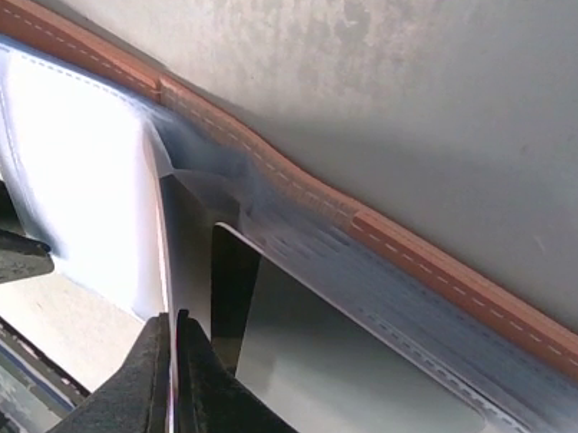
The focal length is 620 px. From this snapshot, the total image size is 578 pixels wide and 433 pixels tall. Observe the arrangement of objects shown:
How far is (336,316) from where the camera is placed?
0.422ft

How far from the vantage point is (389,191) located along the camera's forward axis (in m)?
0.10

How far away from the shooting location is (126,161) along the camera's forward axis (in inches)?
5.21

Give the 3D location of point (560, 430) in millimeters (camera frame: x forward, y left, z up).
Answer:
(108, -44, -36)

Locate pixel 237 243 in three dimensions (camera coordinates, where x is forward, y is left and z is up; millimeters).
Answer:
(128, 11, -6)

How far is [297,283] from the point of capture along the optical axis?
5.07 inches

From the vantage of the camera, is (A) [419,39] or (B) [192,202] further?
(B) [192,202]

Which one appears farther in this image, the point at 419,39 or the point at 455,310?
the point at 455,310

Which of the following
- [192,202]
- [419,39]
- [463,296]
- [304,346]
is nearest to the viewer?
[419,39]

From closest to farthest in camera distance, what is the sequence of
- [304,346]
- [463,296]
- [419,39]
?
[419,39] < [463,296] < [304,346]

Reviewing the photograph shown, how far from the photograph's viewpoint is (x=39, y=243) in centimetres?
17.1

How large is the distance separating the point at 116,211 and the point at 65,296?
120 mm

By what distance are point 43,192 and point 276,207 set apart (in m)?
0.07

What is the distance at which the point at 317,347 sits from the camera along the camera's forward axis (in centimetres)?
14.3

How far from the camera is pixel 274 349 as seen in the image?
15.6 cm

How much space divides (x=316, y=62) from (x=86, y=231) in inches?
3.71

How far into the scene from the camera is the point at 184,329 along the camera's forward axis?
0.419 feet

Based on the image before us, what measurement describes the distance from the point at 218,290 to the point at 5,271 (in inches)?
2.84

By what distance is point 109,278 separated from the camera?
0.17 meters

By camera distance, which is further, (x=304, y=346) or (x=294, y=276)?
(x=304, y=346)

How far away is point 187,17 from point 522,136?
5.3 centimetres

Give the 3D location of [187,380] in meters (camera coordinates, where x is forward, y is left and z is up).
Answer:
(0.099, 0.017, -0.027)
